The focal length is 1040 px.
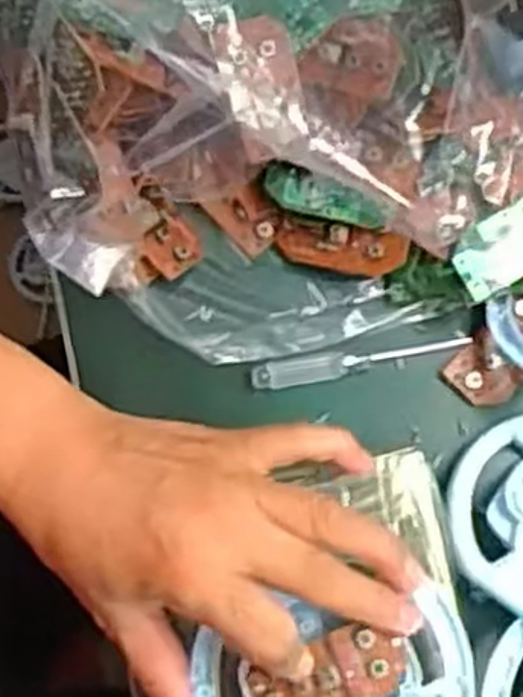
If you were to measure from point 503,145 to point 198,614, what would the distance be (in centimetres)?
24.9

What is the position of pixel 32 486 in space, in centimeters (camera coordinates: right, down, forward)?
(-8.4, 5.1, 38.1)

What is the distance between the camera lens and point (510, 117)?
0.462 metres

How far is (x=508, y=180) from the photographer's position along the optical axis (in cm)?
46.6

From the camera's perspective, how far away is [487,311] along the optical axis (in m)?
0.469

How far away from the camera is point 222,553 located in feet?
1.215

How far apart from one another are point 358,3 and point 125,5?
0.098 meters

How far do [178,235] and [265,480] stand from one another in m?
0.139

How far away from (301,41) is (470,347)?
0.512 feet

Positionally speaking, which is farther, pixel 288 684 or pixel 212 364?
pixel 212 364

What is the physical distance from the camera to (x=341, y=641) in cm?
40.9

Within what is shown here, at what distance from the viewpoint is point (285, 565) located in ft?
1.269

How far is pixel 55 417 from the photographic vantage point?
1.282 feet

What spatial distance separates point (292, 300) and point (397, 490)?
0.100m

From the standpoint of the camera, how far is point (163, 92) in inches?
17.19

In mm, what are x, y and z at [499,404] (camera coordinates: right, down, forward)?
(107, 25, 473)

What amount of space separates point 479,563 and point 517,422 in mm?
69

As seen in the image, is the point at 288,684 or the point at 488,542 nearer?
the point at 288,684

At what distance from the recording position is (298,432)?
41.5 centimetres

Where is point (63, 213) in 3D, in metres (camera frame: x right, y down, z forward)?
(-0.080, -0.054, 0.415)
